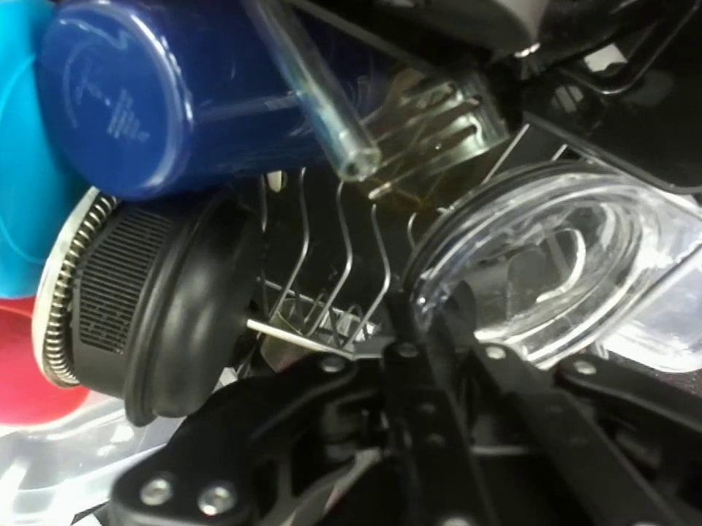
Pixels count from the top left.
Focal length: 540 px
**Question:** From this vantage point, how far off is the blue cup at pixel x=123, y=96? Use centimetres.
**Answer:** About 14.8 cm from the camera.

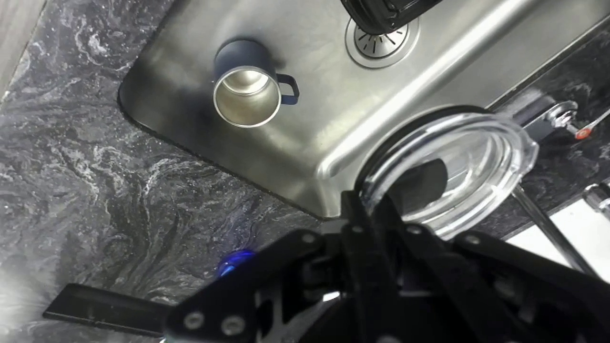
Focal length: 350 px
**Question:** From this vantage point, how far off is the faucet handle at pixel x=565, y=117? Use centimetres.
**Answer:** About 50.1 cm from the camera.

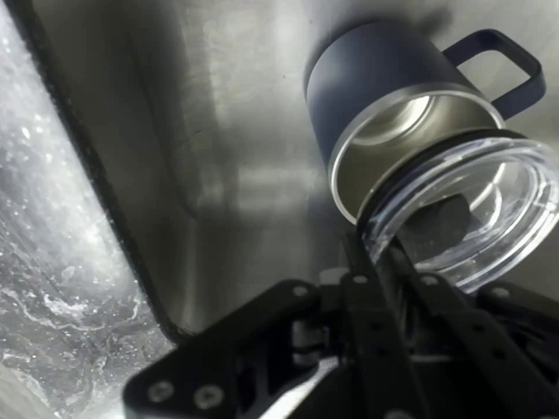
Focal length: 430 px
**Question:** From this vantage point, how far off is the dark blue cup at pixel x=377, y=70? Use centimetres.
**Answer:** About 21.5 cm from the camera.

